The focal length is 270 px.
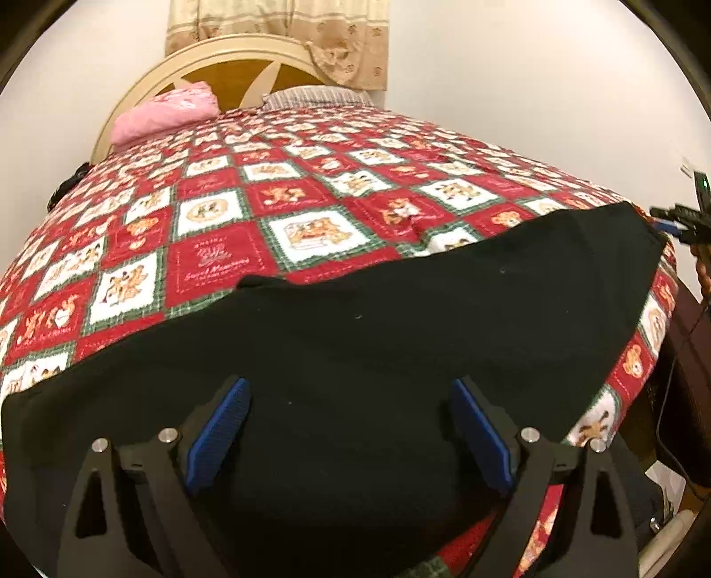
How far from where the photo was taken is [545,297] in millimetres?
160

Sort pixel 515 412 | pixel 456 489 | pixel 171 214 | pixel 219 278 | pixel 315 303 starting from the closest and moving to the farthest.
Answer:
1. pixel 456 489
2. pixel 515 412
3. pixel 315 303
4. pixel 219 278
5. pixel 171 214

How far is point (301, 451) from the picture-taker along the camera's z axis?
3.76 inches

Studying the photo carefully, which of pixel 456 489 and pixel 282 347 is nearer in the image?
pixel 456 489

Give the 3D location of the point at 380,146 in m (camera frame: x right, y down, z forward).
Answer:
(0.066, -0.308, 0.472)

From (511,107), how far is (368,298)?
182.1 cm

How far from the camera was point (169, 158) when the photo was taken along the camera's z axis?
1.688 ft

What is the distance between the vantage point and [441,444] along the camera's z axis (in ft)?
0.319

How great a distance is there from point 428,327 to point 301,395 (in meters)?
0.076

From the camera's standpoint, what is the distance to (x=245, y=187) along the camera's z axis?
1.025 ft

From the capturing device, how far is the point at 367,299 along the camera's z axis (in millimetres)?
154

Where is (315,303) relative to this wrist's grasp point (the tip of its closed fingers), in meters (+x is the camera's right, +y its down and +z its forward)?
(-0.017, -0.035, 0.017)

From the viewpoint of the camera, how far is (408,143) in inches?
20.70

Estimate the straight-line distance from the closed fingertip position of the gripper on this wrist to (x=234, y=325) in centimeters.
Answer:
6.3

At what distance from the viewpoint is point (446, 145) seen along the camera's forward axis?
1.949 feet

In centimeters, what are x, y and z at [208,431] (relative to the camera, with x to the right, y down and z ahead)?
(-4.5, 4.1, 7.3)

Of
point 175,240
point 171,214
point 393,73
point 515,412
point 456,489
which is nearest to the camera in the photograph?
point 456,489

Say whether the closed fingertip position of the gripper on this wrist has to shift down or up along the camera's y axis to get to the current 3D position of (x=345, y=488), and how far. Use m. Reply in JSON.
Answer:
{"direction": "down", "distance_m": 0.034}

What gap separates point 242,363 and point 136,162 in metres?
0.879

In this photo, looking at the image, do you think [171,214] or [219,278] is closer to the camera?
[219,278]

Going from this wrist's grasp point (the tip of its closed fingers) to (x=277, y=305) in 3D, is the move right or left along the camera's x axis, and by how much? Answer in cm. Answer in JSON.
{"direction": "left", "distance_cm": 3.7}

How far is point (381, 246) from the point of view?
0.747 feet

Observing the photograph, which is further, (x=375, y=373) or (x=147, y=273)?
(x=147, y=273)

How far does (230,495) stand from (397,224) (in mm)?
252

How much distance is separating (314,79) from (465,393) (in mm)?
1940

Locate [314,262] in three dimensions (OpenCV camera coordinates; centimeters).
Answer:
(-2.5, -3.2, 21.0)

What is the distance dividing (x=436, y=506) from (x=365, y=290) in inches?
4.67
